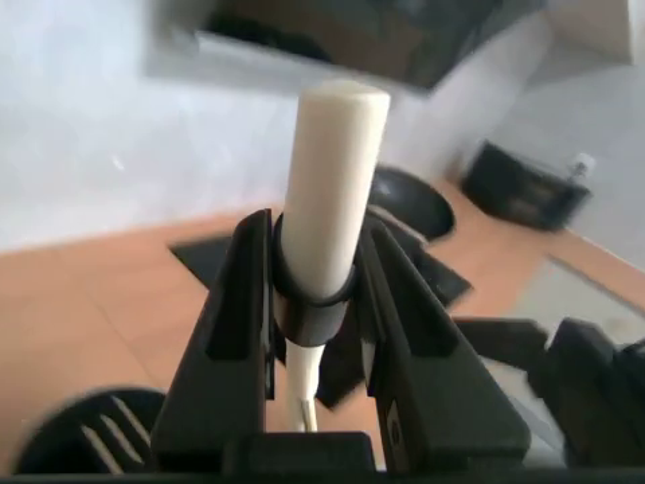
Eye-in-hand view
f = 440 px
Work out how far point (586, 209) is from the camera's viewpoint.
1) 112 cm
2) 190 cm
2
Which is at a greater distance from the camera, point (364, 416) or the pan at (414, 202)?
1) point (364, 416)
2) the pan at (414, 202)
2
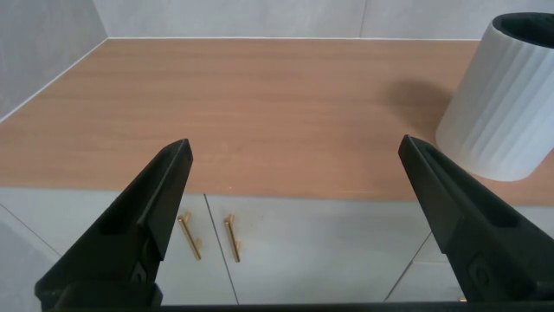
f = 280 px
Work out how far the counter at (259, 103) is from the camera's viewpoint.
1) 41 cm
2) 61 cm
2
Which is at a greater distance from the camera, point (48, 39) or point (166, 113)?
1) point (166, 113)
2) point (48, 39)
2
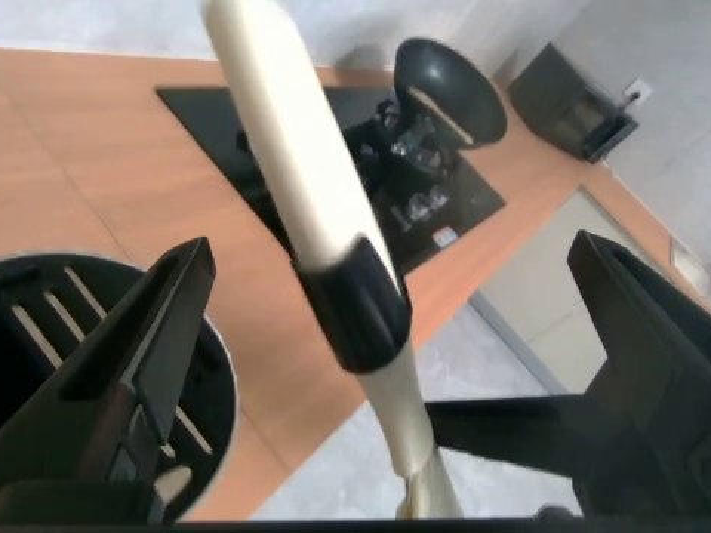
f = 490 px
Work out how far point (468, 283) is from the camera's viewpoint.
1) 18 cm
2) 39 cm
3) 83 cm
4) 178 cm
3
Which is at a greater distance from the camera, point (271, 428) or point (556, 339)?
1) point (556, 339)
2) point (271, 428)
1
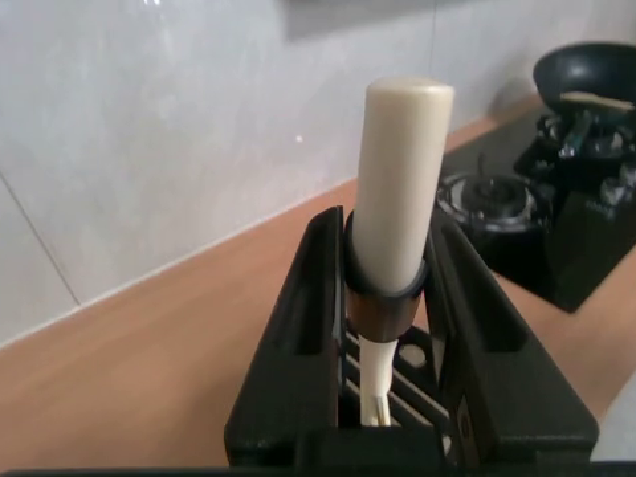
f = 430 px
Work out how far point (194, 309) is from the camera's viewpoint.
1) 64 cm
2) 105 cm
3) 172 cm
1
Which is at a greater distance from the camera, point (288, 93) or the black frying pan at (610, 73)?
1) point (288, 93)
2) the black frying pan at (610, 73)
2
